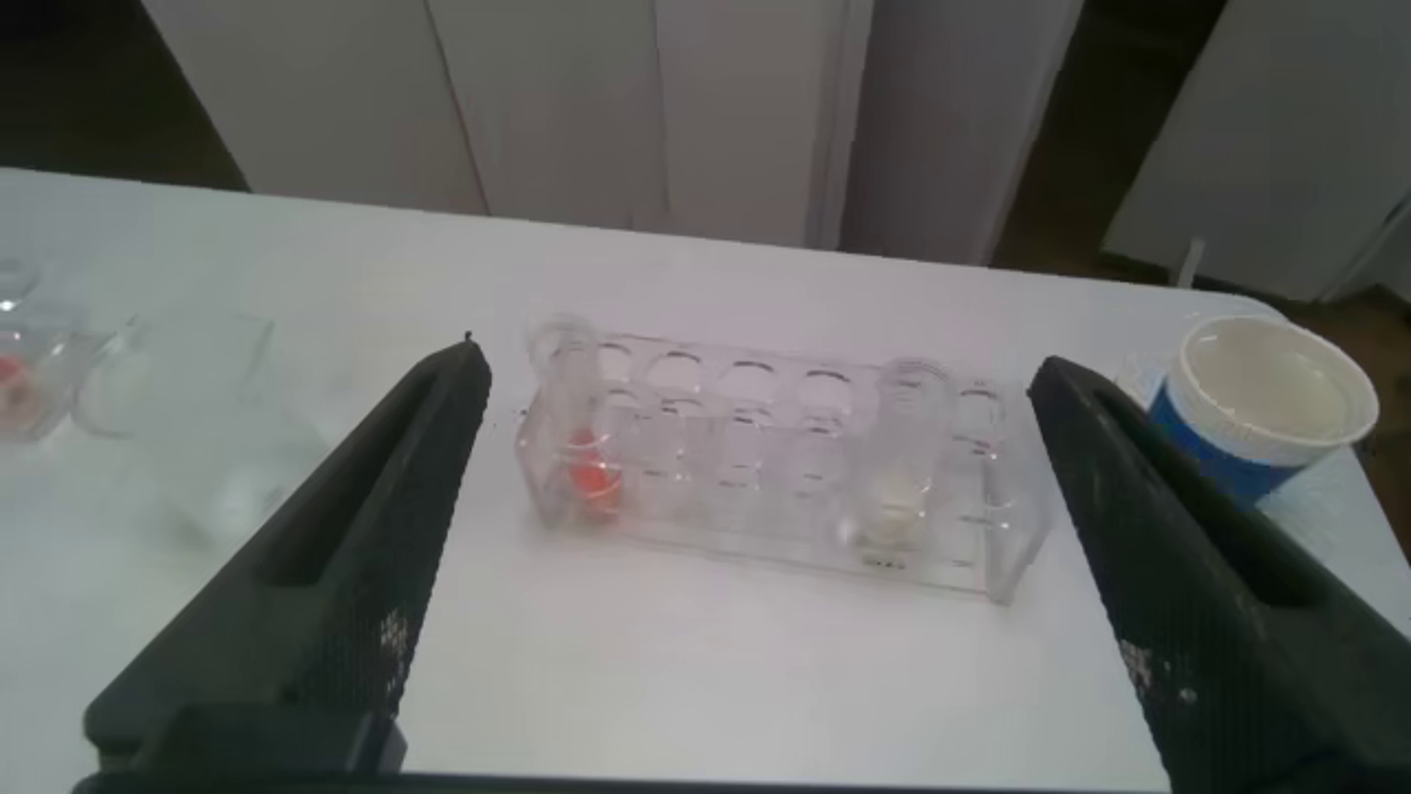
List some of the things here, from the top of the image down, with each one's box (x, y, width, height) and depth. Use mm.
- clear glass beaker: [75, 311, 253, 227]; 405 mm
- clear test tube: [529, 315, 93, 206]; 348 mm
- blue and white cup: [1151, 318, 227, 185]; 325 mm
- clear plastic tube rack: [518, 318, 534, 284]; 327 mm
- clear test tube: [851, 360, 104, 191]; 335 mm

